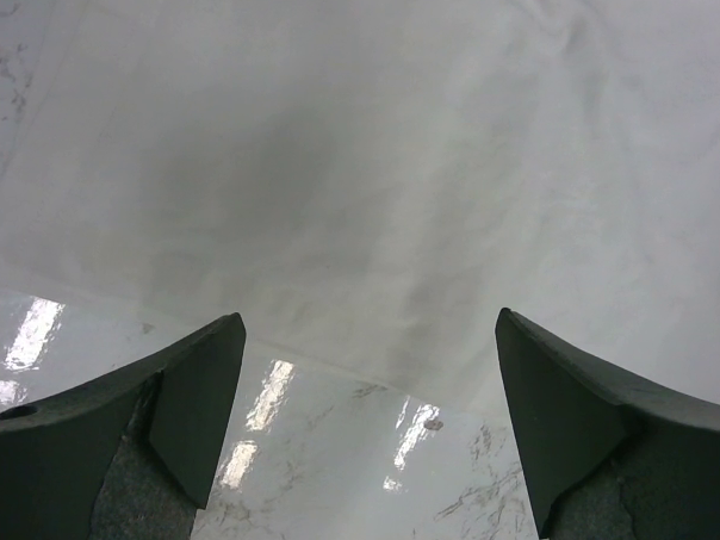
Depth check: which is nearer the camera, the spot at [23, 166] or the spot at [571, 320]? spot at [23, 166]
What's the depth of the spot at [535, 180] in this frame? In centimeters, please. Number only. 23.4
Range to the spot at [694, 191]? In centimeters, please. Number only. 27.3
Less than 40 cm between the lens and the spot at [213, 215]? Yes
